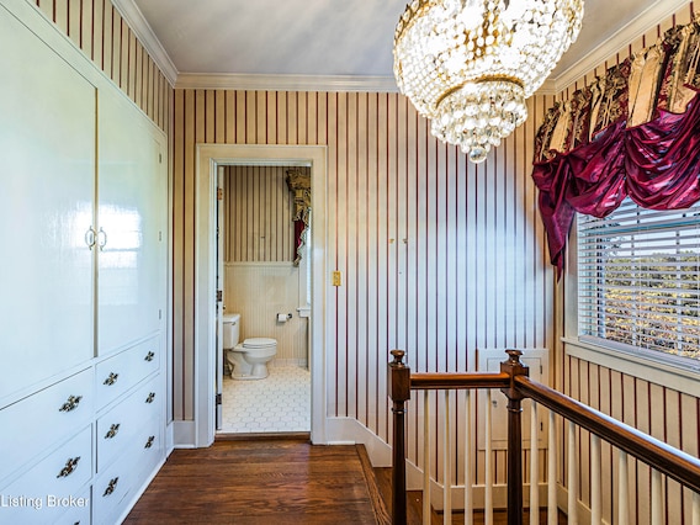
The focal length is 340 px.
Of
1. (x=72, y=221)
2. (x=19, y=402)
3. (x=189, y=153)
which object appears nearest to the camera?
(x=19, y=402)

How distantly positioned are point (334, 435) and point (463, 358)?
42.9 inches

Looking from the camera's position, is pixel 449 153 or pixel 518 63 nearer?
pixel 518 63

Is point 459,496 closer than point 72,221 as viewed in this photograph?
No

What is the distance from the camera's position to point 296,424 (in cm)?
276

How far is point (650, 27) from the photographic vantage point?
181cm

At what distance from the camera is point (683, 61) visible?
1.49 meters

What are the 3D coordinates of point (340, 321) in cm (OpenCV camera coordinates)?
(-7, 42, 244)

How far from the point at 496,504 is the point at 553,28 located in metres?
2.92

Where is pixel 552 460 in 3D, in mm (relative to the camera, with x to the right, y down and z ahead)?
(769, 753, 1295)

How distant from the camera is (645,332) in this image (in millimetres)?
1917

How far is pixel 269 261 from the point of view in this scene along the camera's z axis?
4362 mm

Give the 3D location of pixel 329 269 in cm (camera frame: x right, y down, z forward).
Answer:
(-15, 5, 242)

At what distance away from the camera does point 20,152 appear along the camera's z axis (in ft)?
3.46

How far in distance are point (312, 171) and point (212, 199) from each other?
747 millimetres

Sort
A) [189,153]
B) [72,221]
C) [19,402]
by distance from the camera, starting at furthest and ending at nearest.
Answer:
[189,153] → [72,221] → [19,402]

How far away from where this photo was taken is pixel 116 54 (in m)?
1.66

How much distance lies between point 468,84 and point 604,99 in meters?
1.39

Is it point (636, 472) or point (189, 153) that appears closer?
point (636, 472)

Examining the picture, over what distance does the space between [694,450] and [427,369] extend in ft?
4.50

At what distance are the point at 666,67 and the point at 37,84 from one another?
8.45 ft

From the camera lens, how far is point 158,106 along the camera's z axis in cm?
215

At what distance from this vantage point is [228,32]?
193cm
